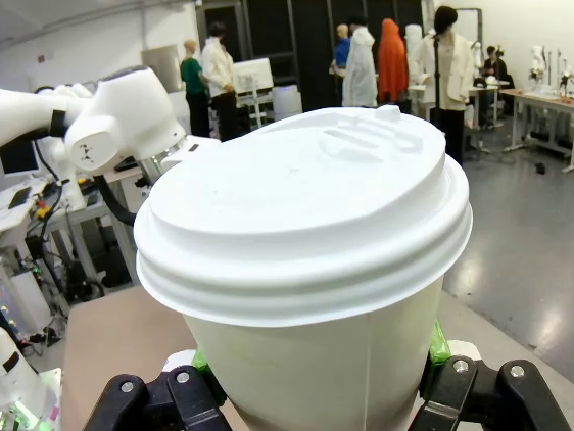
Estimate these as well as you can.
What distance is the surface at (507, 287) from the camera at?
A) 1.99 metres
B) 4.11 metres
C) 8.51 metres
A)
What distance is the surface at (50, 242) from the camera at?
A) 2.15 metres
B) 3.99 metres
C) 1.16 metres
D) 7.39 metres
A)
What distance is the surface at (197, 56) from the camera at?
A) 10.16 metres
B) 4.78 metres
B)
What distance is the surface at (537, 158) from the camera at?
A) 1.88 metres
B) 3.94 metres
B)
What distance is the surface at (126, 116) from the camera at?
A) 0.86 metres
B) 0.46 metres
B)
